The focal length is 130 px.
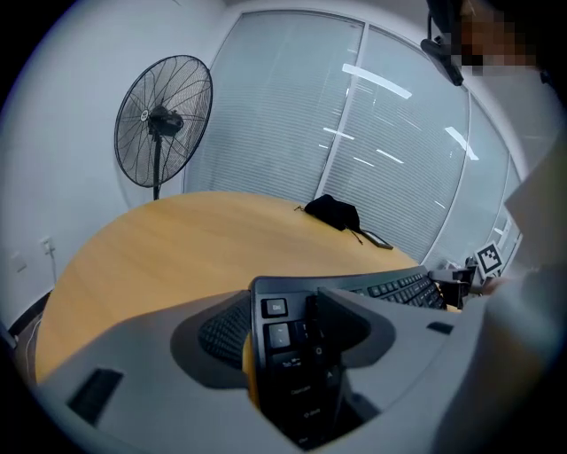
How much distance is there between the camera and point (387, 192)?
0.72 metres

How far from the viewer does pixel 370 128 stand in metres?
0.59

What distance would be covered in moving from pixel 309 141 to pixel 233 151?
481 mm

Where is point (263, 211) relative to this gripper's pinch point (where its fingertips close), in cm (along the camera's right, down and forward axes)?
(-7.6, -10.9, 32.2)

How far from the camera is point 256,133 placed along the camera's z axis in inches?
27.87

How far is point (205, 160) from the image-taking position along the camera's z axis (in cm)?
80.7

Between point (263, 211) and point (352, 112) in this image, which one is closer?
point (263, 211)

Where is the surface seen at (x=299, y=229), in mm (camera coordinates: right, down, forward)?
(41, 2, 370)

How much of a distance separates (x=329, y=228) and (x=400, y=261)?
0.29 metres

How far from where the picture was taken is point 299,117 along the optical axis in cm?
64.2

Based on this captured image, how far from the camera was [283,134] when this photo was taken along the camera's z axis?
0.69 m

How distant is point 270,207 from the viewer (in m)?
0.49

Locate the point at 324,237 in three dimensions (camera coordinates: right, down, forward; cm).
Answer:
(11.6, 2.5, 37.4)

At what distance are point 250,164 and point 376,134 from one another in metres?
0.80

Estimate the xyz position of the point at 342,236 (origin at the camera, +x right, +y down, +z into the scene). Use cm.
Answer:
(19.8, 2.7, 43.5)

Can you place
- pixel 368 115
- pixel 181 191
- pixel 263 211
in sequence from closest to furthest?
pixel 263 211 < pixel 368 115 < pixel 181 191

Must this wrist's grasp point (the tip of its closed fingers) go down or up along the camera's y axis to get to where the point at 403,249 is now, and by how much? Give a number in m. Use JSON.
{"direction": "down", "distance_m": 0.108}

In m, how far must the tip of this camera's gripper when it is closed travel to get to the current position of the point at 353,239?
0.41

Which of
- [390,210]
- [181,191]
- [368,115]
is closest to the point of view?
[368,115]

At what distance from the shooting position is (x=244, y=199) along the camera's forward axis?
50.5 cm

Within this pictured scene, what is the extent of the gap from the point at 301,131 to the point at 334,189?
1.296 ft

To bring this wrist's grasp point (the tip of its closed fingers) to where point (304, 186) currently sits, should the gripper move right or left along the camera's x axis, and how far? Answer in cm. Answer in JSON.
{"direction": "right", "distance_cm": 11.4}

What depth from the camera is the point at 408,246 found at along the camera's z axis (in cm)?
81.0

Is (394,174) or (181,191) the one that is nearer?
(394,174)

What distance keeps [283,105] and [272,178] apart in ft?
1.49

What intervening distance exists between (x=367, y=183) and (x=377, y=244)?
456 millimetres

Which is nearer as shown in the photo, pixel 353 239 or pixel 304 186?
pixel 353 239
